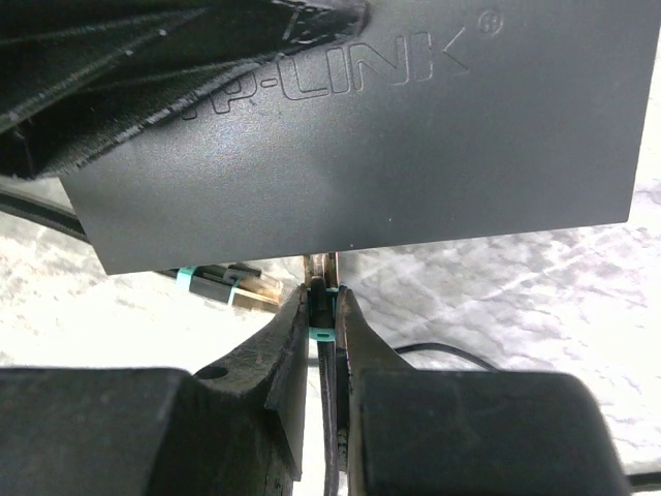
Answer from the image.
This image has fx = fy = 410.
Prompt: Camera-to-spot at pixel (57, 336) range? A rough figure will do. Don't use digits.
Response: Eighteen centimetres.

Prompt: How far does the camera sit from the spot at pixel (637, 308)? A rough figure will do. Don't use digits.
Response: Fifteen centimetres.

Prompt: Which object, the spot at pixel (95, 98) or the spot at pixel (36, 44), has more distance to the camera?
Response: The spot at pixel (95, 98).

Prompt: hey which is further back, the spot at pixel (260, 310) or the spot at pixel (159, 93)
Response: The spot at pixel (260, 310).

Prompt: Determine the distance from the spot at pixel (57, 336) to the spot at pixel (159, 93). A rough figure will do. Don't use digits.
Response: Fifteen centimetres.

